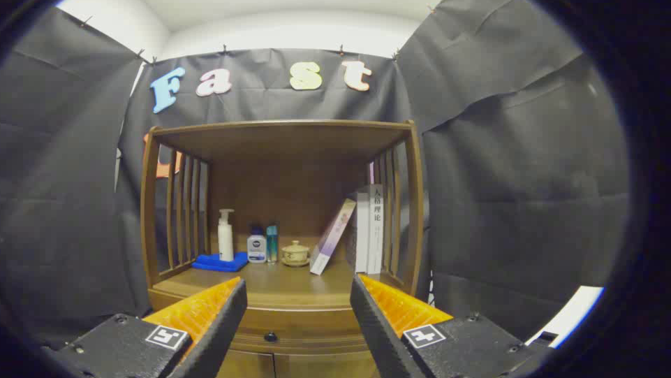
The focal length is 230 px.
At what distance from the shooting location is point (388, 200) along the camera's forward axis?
54.4 centimetres

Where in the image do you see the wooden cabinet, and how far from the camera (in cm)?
(282, 292), 42.1 cm

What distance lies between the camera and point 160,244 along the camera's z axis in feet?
2.791

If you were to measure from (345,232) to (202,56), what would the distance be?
1.612m

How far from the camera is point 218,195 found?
68.0cm

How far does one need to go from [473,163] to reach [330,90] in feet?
3.009

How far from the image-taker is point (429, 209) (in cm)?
110.4

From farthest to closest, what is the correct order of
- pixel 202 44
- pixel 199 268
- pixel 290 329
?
pixel 202 44 → pixel 199 268 → pixel 290 329

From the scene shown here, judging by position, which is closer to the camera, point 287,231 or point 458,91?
point 287,231

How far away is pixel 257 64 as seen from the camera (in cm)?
119.5

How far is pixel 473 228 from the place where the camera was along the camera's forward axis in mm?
795

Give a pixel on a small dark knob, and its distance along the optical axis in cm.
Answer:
(270, 337), 32.3 cm

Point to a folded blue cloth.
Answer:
[218, 265]

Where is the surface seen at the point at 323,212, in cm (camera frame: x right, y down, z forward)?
(-3.8, 8.6, 72.8)

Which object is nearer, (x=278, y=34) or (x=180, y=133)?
(x=180, y=133)

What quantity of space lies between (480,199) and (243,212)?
90.3 cm

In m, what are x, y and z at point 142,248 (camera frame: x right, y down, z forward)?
(-0.383, 0.142, 0.313)

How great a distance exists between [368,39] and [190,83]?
138.4 centimetres

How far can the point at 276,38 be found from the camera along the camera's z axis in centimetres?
127.7

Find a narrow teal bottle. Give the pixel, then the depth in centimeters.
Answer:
[271, 244], 65.8 centimeters

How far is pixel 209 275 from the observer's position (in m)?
0.466
